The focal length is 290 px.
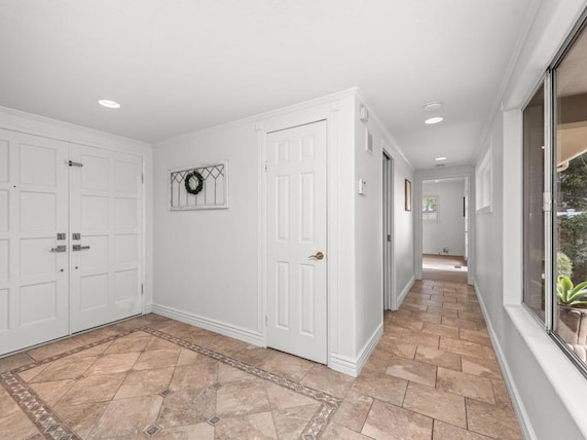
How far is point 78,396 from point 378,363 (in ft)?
7.80

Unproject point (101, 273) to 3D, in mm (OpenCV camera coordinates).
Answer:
(-2311, 646, 3415)

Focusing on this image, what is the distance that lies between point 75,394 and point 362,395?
2100 mm

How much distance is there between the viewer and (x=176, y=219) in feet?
12.0

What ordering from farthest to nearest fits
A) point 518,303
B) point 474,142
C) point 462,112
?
point 474,142 > point 462,112 > point 518,303

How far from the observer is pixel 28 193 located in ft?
9.26

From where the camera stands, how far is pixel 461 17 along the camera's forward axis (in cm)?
155

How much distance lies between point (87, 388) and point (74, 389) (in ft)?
0.31

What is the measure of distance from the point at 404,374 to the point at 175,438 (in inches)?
69.3

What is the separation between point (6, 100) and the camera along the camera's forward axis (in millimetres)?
2452

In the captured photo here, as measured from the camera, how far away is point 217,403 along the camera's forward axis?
6.62ft

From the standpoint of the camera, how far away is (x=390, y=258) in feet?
13.6

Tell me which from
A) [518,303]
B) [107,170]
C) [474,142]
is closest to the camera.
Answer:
[518,303]

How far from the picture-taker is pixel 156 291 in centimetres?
388

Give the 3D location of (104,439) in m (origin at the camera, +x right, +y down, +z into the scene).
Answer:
(-1.11, 1.28, 1.67)

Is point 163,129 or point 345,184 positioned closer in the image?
point 345,184

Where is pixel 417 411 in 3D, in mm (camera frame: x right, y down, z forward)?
(815, 1265, 1978)

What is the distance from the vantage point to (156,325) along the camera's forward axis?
3474 mm

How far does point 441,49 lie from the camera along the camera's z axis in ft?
6.02

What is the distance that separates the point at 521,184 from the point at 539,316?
0.94 meters

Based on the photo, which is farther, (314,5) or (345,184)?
(345,184)

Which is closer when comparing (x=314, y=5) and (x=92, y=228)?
(x=314, y=5)

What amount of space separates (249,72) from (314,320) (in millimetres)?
2086
